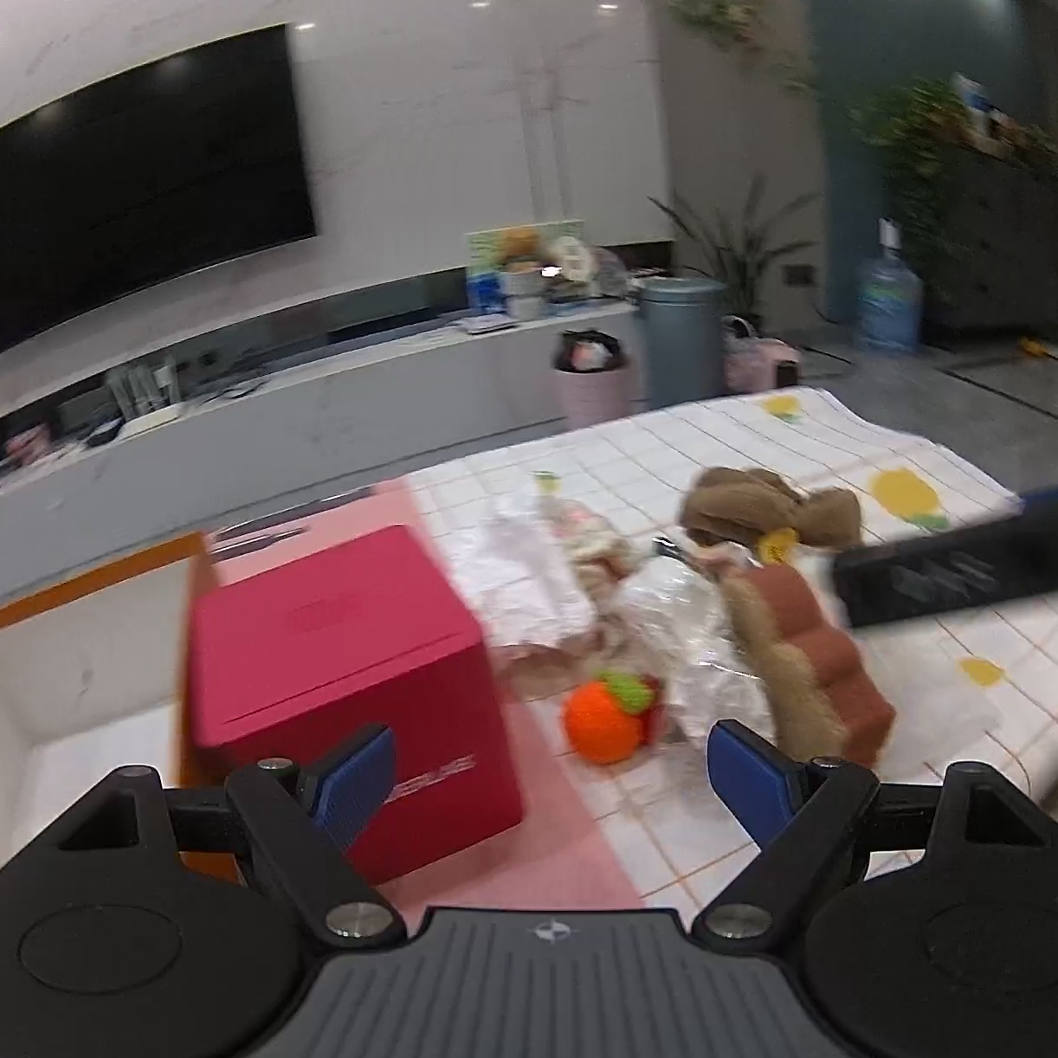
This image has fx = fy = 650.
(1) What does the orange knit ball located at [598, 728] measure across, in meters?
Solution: roughly 0.043 m
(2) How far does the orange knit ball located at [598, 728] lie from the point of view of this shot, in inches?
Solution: roughly 12.7 in
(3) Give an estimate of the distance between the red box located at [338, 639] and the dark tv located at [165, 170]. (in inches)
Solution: roughly 73.0 in
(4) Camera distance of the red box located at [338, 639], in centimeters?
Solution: roughly 24.9 cm
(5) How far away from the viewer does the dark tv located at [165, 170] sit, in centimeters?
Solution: roughly 130.3 cm
